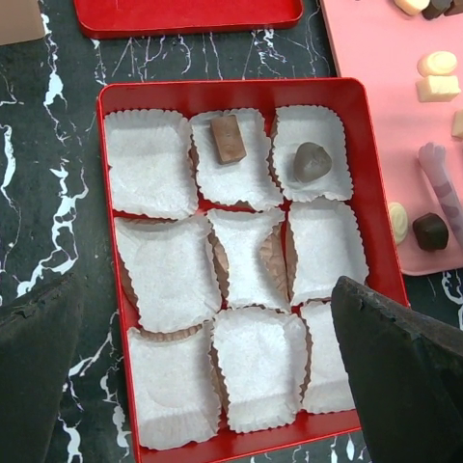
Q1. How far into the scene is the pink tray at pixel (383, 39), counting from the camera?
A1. 399 millimetres

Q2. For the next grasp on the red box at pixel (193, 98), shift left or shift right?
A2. left

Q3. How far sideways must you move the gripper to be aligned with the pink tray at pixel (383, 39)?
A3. 167 millimetres right

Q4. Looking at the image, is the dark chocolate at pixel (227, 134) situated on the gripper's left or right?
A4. right

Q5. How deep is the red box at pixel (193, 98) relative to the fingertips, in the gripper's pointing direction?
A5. 197 millimetres

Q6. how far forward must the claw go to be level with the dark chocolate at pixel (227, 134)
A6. 190 millimetres

